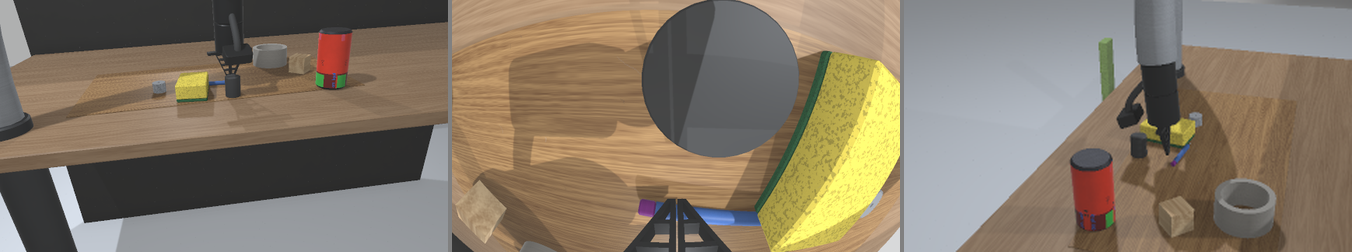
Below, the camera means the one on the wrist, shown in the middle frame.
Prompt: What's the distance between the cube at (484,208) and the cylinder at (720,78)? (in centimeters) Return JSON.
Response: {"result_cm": 21.7}

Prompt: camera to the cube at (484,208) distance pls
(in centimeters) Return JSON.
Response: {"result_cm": 10.0}

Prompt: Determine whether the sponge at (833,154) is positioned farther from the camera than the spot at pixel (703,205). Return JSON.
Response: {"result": false}

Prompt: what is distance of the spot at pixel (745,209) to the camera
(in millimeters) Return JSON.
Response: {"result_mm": 107}

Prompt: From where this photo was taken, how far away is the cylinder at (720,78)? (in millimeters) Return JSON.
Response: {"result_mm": 34}

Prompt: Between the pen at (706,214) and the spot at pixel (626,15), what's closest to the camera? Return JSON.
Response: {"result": "spot at pixel (626,15)"}

